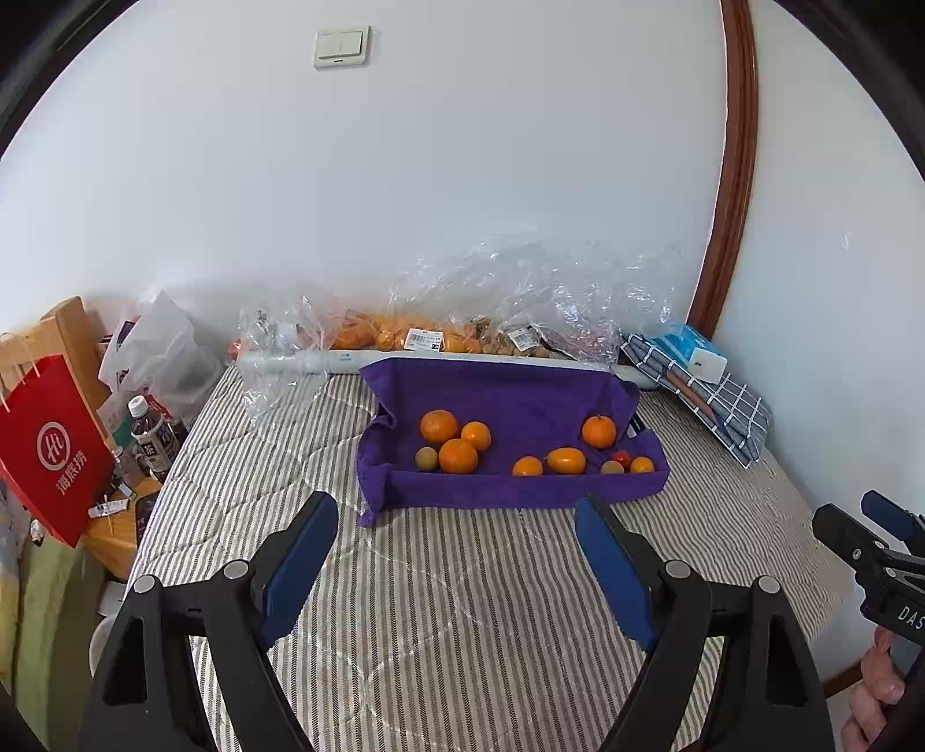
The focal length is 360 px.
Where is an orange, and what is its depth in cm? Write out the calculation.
Position in the image: (457, 455)
Opposite edges: (438, 456), (477, 456)
Span in the image = 477 - 438 = 39 px
Actual span ≈ 4.0 cm
Depth = focal length × actual span / span in the image = 360 × 4.0 / 39 = 36.9 cm
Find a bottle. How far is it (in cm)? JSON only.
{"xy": [155, 439], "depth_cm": 36.4}
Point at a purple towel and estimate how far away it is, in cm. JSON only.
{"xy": [535, 410], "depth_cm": 46.0}
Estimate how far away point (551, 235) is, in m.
0.572
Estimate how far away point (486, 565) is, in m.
0.289
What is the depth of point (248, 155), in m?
0.409
